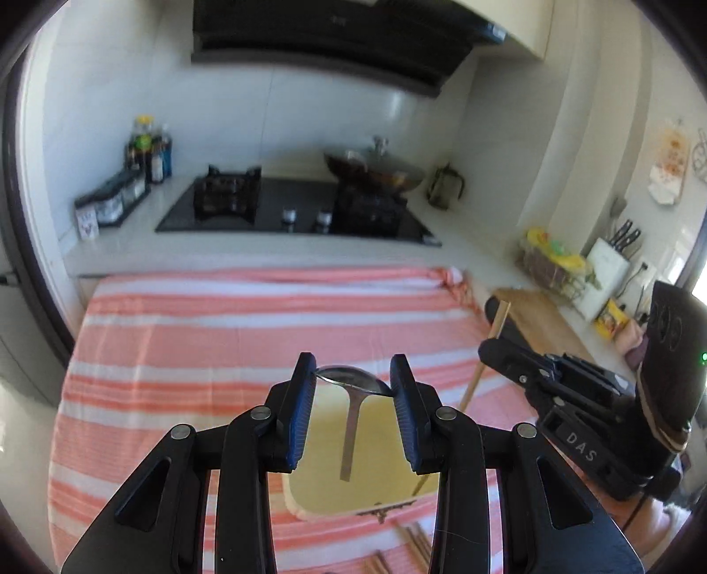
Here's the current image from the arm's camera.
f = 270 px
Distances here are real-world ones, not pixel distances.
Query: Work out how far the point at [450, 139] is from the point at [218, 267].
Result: 1053 mm.
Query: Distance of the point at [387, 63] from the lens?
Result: 657 mm.
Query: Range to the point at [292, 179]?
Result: 908 mm.
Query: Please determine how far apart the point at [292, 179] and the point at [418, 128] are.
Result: 552 mm.
